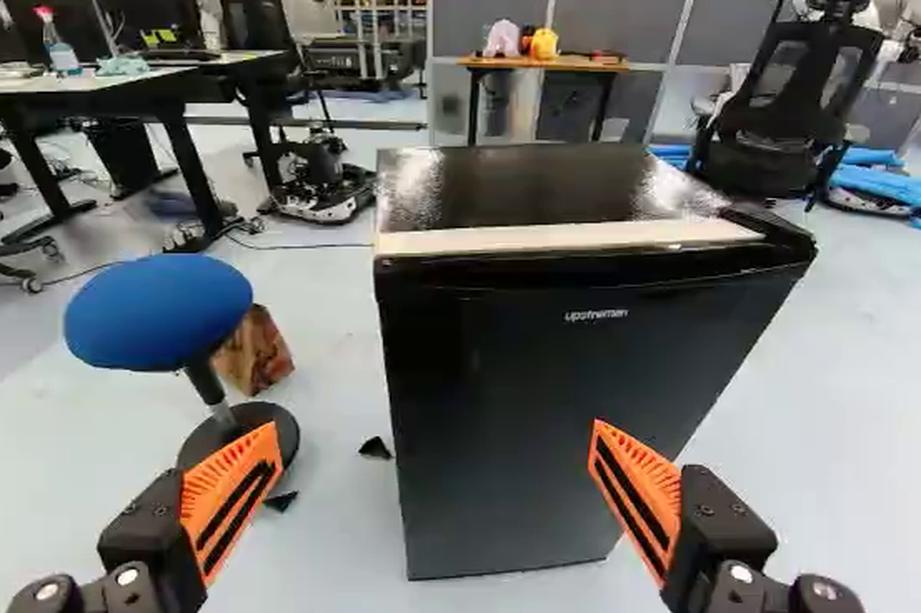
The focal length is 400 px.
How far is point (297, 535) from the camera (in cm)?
96.7
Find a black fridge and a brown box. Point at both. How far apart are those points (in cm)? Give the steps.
Black fridge: pixel (565, 378), depth ≈ 49.0 cm
Brown box: pixel (255, 352), depth ≈ 122.1 cm
Gap in the image plane ≈ 70.4 cm
Depth gap = 122.1 − 49.0 = 73.1 cm
Straight-line distance = √(gap in the image plane² + depth gap²) = √(70.4² + 73.1²) = 101.5 cm
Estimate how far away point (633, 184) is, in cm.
54.5
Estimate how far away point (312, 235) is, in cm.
220.6
